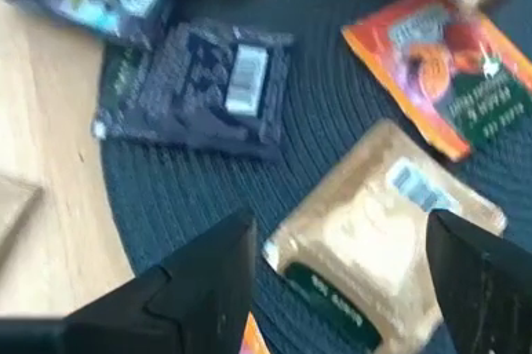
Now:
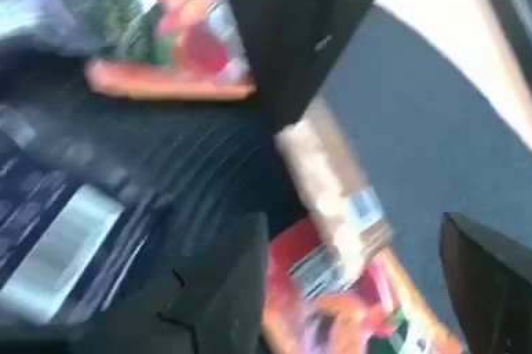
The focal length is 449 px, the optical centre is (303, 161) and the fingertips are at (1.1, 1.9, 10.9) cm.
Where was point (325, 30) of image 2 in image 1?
out of view
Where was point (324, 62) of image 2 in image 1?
out of view
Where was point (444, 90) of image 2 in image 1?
out of view
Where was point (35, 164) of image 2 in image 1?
[212, 45]
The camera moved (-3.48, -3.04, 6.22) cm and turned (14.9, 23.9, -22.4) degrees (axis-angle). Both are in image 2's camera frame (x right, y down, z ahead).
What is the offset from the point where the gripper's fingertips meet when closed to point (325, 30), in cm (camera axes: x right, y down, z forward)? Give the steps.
In image 1: out of view, so can't triangulate
Estimated depth ~ 11.0 cm
Right of the camera = (x - centre x) * depth / focal length = (325 - 303) * 11.0 / 449 = 0.5 cm
Down from the camera = (y - centre y) * depth / focal length = (30 - 161) * 11.0 / 449 = -3.2 cm
From the fingertips = (right, down, depth) - fingertips = (0.5, -3.2, 11.0) - (1.1, 1.9, 10.9) = (-0.6, -5.1, 0.1) cm
Would closing now pinch that exact spot? no
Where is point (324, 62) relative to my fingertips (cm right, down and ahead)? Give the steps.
In image 1: out of view, so can't triangulate
Estimated depth ~ 11.8 cm
Right of the camera = (x - centre x) * depth / focal length = (324 - 303) * 11.8 / 449 = 0.6 cm
Down from the camera = (y - centre y) * depth / focal length = (62 - 161) * 11.8 / 449 = -2.6 cm
From the fingertips = (right, down, depth) - fingertips = (0.6, -2.6, 11.8) - (1.1, 1.9, 10.9) = (-0.5, -4.5, 0.9) cm
Would closing now pinch that exact spot? no
